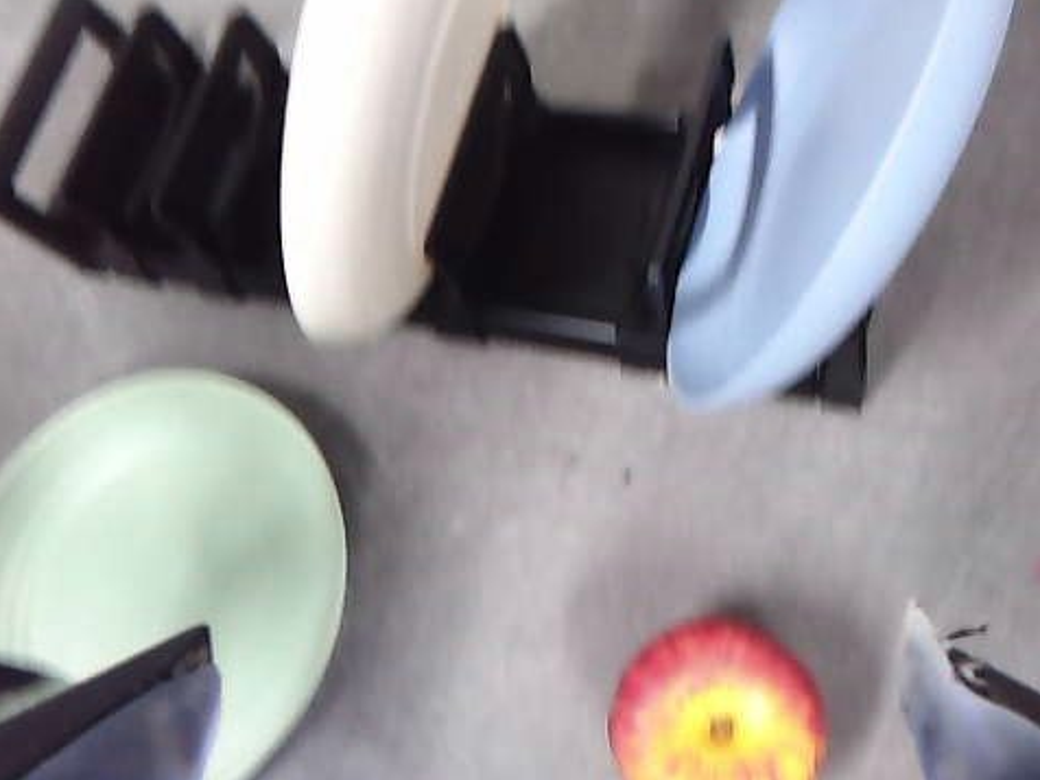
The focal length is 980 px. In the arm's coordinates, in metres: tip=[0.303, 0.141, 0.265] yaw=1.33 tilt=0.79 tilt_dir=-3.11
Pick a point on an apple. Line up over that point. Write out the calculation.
Apple: pixel (719, 730)
Going straight down, the gripper lands at: (721, 768)
Gap right in the image: about 0.000 m
Gap up in the image: about 0.011 m
Image right, in the arm's axes = (cos(yaw), sin(yaw)) = (cos(1.33), sin(1.33)) = (0.238, 0.971)
Image up, in the arm's axes = (-sin(yaw), cos(yaw)) = (-0.971, 0.238)
Move = gap right * image right + gap up * image up = 0.000 * (0.238, 0.971) + 0.011 * (-0.971, 0.238) = (-0.011, 0.003) m
Goal = tip + move = (0.303, 0.141) + (-0.011, 0.003) = (0.292, 0.144) m
Distance to move = sqrt((-0.011)^2 + 0.003^2) = 0.011 m
Lined up before the move (within 0.02 m)? 0.011 < 0.02, so yes
